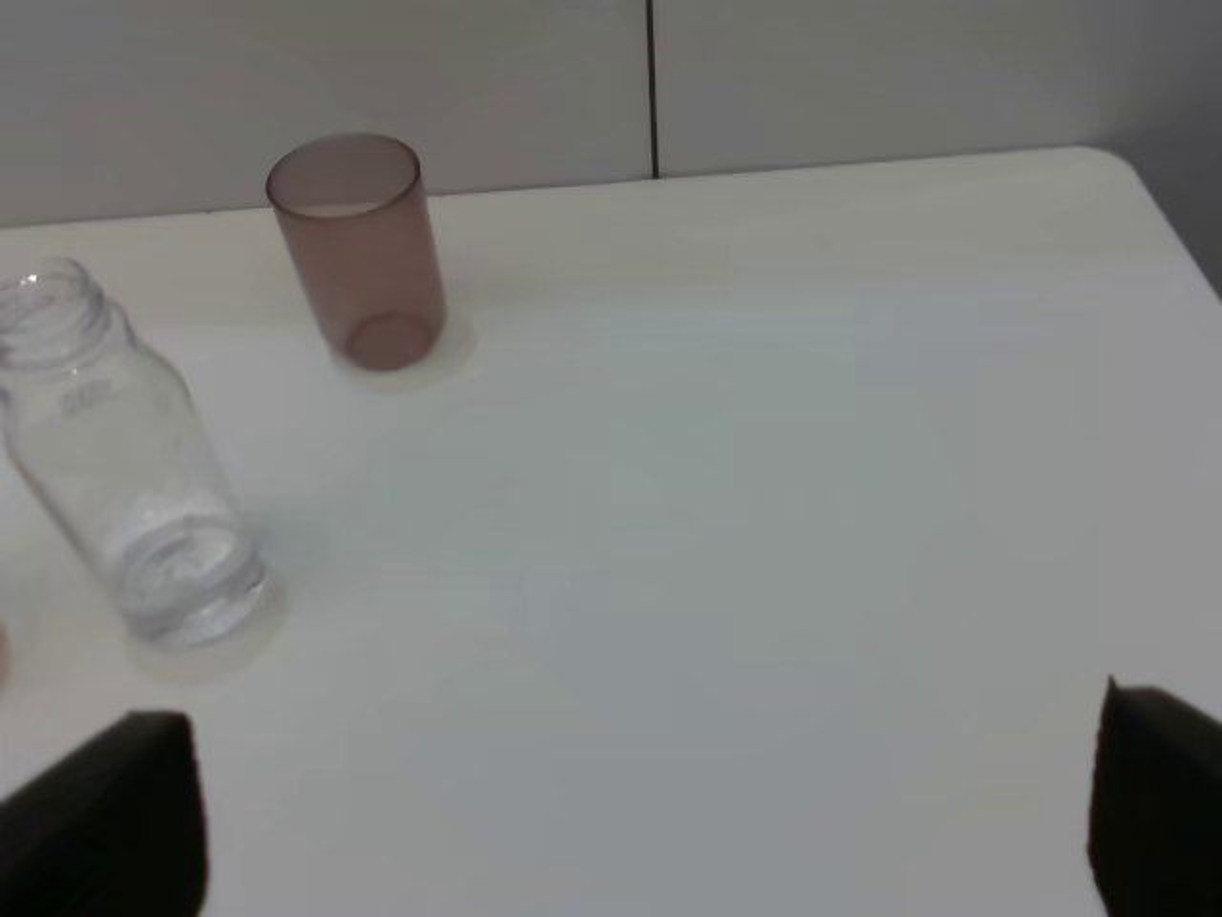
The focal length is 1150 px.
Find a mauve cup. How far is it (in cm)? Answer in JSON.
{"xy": [358, 251], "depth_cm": 53.2}
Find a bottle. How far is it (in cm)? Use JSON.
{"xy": [132, 461], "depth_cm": 39.8}
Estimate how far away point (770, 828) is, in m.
0.396
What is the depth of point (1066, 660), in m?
0.435
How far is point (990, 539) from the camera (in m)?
0.479
